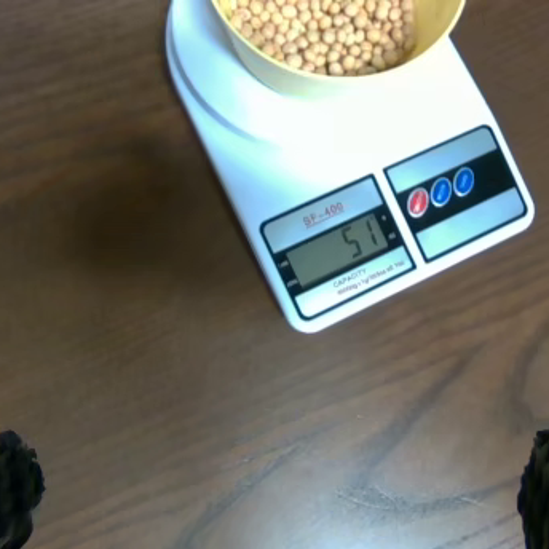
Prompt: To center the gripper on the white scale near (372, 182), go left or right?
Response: right

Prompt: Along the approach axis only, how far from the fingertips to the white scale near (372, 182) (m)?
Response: 0.199 metres

